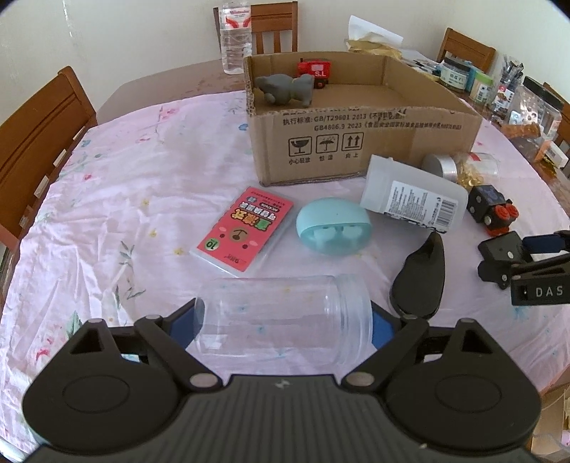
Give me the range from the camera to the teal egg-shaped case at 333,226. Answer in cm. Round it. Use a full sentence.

From where the picture was taken, the teal egg-shaped case at 333,226 is about 19 cm away.

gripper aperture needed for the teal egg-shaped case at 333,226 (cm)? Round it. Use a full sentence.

Side to side, the width of the teal egg-shaped case at 333,226 is about 6 cm.

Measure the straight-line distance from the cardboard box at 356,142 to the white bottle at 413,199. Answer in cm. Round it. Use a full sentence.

The estimated distance from the white bottle at 413,199 to the cardboard box at 356,142 is 8 cm.

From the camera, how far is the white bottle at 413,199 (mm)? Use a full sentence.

In this image, the depth of the white bottle at 413,199 is roughly 174 mm.

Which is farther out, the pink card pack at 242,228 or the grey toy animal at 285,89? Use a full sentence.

Out of the pink card pack at 242,228 and the grey toy animal at 285,89, the one further from the camera is the grey toy animal.

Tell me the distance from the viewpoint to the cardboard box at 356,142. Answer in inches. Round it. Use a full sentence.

The cardboard box at 356,142 appears at a camera distance of 9 in.

